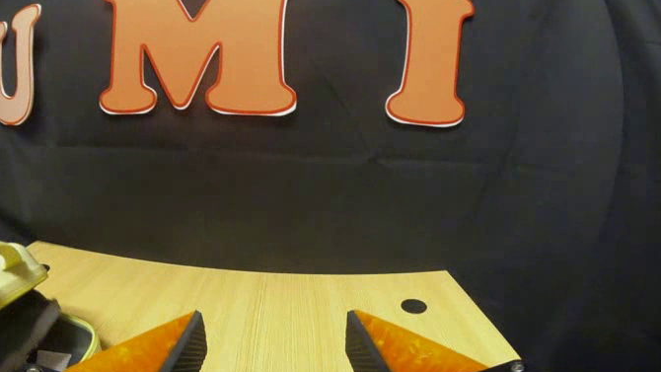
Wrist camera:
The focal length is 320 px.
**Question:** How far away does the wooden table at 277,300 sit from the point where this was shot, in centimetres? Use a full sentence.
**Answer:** The distance between the camera and the wooden table at 277,300 comes out to 52.9 centimetres.

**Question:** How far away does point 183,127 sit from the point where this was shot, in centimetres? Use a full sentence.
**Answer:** The distance between the camera and point 183,127 comes out to 45.4 centimetres.

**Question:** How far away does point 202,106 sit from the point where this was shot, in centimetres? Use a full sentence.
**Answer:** The distance between the camera and point 202,106 comes out to 44.3 centimetres.

